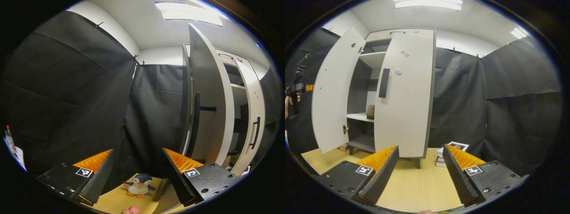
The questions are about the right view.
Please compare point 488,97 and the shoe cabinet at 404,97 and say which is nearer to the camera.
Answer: The shoe cabinet at 404,97
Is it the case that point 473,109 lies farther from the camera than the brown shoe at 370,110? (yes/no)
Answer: Yes
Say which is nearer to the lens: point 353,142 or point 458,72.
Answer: Point 353,142
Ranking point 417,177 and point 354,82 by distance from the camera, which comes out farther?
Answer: Point 354,82
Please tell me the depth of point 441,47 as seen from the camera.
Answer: 104.5 cm
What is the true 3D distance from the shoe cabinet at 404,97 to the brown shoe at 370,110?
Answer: 18.5 cm
